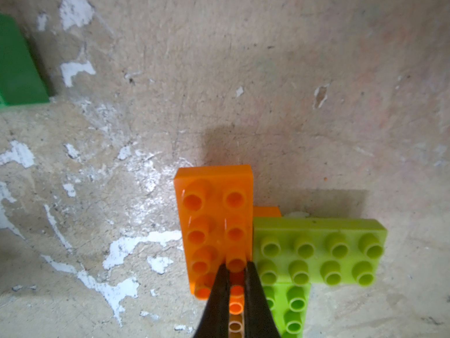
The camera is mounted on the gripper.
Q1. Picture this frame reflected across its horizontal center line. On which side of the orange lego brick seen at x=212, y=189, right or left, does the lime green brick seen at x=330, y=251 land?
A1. right

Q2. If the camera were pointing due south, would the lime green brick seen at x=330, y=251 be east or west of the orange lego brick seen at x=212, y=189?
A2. west

